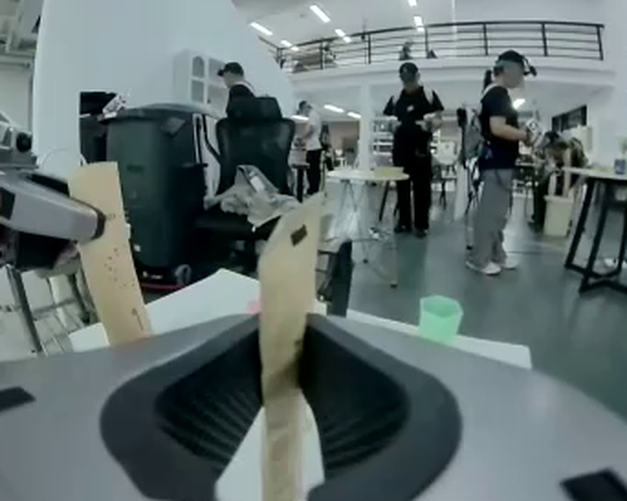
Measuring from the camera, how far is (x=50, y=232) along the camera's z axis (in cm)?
14.9

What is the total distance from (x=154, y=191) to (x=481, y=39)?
6296 millimetres

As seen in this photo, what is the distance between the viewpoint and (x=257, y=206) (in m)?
1.401

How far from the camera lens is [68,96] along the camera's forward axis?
40.38 inches

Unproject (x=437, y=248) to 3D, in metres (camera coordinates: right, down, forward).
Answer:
(1.057, 0.013, 2.325)

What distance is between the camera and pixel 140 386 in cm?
7.1

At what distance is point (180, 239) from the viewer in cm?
147.0

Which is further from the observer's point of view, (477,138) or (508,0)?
(508,0)

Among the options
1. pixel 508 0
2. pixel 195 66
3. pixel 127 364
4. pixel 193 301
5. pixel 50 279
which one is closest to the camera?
pixel 127 364

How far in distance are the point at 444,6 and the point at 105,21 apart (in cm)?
717.4

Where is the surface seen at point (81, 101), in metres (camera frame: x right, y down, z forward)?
(-1.659, -0.964, 1.379)

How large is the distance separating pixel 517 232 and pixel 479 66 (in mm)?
3779

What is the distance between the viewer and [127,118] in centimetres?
119.5

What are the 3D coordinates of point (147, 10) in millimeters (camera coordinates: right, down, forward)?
(-1634, -2264, 1746)

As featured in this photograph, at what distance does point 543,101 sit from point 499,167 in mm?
4686

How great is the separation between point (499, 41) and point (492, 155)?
4832mm

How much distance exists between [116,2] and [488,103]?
3156 mm

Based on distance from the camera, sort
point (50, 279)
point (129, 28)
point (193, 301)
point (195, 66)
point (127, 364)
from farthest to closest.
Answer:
point (195, 66) > point (129, 28) > point (50, 279) > point (193, 301) > point (127, 364)

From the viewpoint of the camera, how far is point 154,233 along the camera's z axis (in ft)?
4.504

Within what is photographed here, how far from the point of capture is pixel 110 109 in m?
1.155

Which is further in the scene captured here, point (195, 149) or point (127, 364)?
point (195, 149)

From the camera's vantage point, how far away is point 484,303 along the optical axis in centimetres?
150.6
